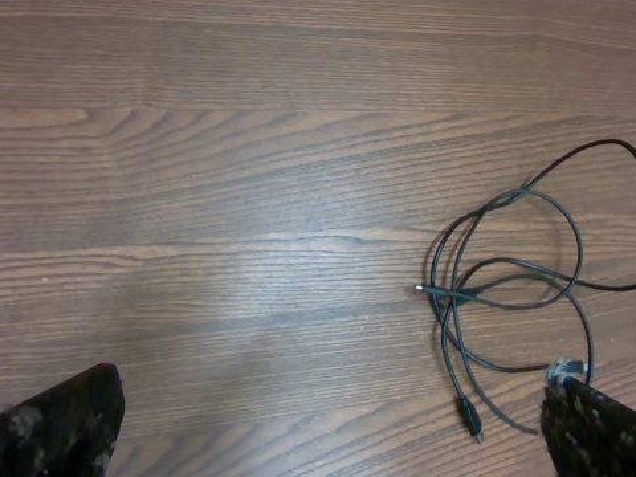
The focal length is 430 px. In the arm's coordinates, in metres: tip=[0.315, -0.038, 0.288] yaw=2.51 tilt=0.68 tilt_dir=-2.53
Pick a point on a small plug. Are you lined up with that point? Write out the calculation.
Small plug: pixel (468, 411)
Where the gripper would land if it went straight down: (251, 335)
Gap right in the image ≈ 0.207 m
Gap up in the image ≈ -0.071 m
Image right, in the arm's axes = (cos(yaw), sin(yaw)) = (cos(2.51), sin(2.51)) = (-0.807, 0.590)
Image up, in the arm's axes = (-sin(yaw), cos(yaw)) = (-0.590, -0.807)
Move = gap right × image right + gap up × image up = 0.207 × (-0.807, 0.590) + (-0.071) × (-0.590, -0.807) = (-0.125, 0.179) m
New position = tip + move = (0.315, -0.038) + (-0.125, 0.179) = (0.190, 0.141) m
Length of the move = √((-0.125)² + 0.179²) = 0.218 m
Lined up (within 0.02 m)? 0.218 ≥ 0.02, so no
